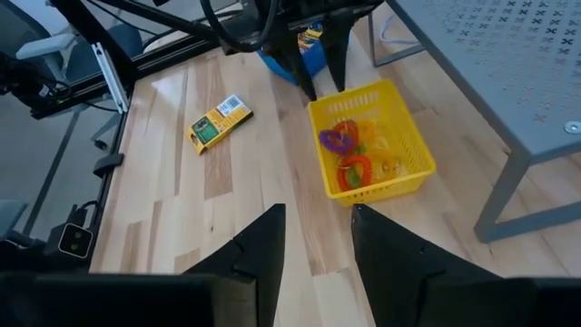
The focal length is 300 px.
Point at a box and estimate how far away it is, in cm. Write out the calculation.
Pixel: (224, 117)
Edges: (192, 143), (243, 103)
Size in the image = √((243 − 192)² + (143 − 103)²) = 65 px
Actual size ≈ 11.1 cm
Distance from the camera = focal length × actual size / size in the image = 300 × 11.1 / 65 = 51.2 cm
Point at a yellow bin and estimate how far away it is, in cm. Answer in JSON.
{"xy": [372, 103], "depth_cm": 40.0}
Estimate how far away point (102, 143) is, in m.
2.069
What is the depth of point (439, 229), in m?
0.315
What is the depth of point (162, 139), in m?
0.547
